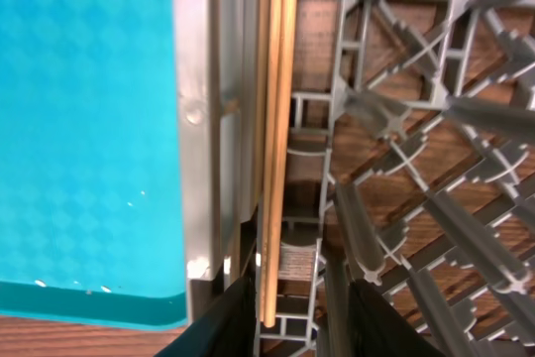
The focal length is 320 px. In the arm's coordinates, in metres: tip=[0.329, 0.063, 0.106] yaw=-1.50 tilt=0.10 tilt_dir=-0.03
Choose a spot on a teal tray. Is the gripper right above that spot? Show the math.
Teal tray: pixel (86, 247)
Going straight down, the gripper lands at: (299, 178)
Gap right in the image ≈ -0.143 m
Gap up in the image ≈ -0.051 m
Image right, in the arm's axes = (cos(yaw), sin(yaw)) = (cos(-1.50), sin(-1.50)) = (0.071, -0.997)
Image up, in the arm's axes = (-sin(yaw), cos(yaw)) = (0.997, 0.071)
Move = gap right · image right + gap up · image up = -0.143 · (0.071, -0.997) + (-0.051) · (0.997, 0.071) = (-0.061, 0.139) m
New position = tip + move = (0.329, 0.063) + (-0.061, 0.139) = (0.268, 0.202) m
Length of the move = √((-0.061)² + 0.139²) = 0.152 m
Lined up (within 0.02 m)? 0.152 ≥ 0.02, so no
